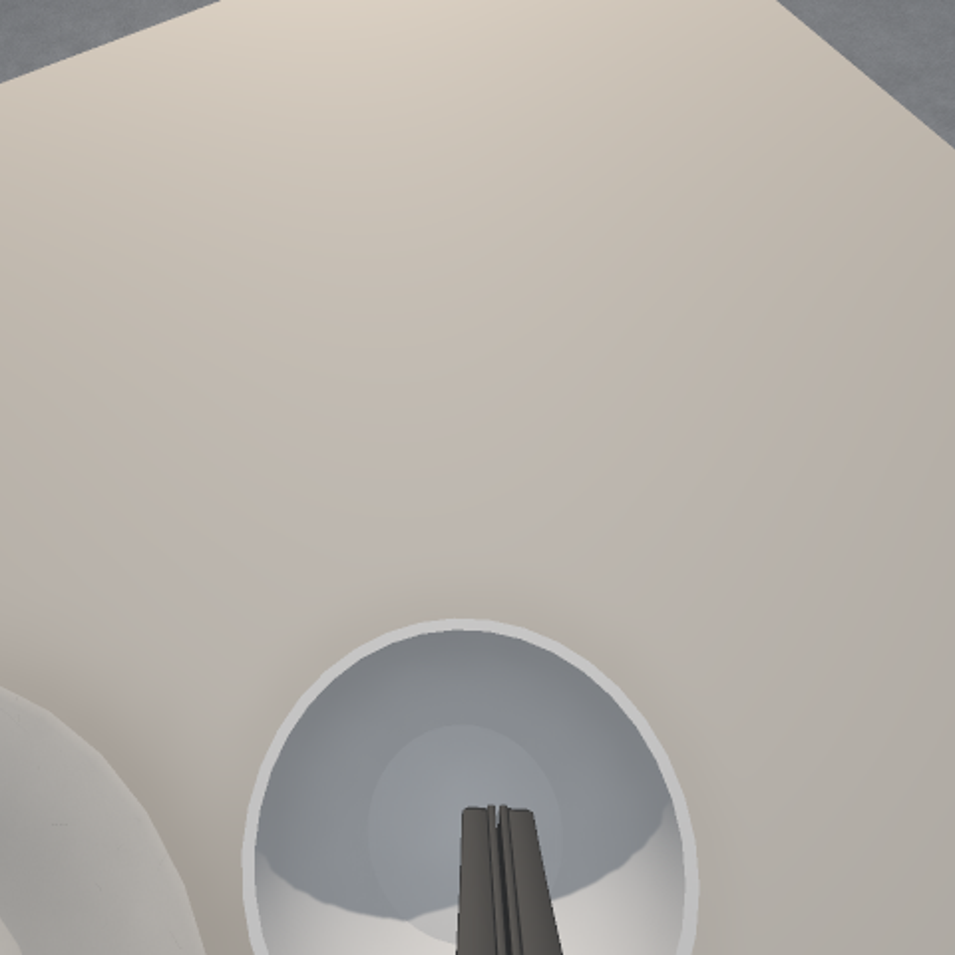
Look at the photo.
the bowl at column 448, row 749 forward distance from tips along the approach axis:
68 millimeters
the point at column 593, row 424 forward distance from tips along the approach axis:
153 millimeters
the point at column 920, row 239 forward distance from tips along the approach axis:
212 millimeters
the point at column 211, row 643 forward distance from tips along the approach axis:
96 millimeters
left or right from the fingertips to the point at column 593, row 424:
right
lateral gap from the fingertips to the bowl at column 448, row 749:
left 6 millimeters
